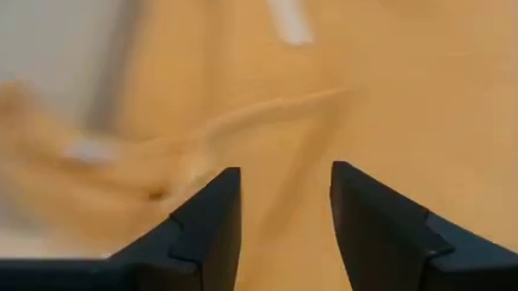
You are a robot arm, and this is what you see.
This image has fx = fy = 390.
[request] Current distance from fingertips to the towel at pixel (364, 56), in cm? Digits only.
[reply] 21.7
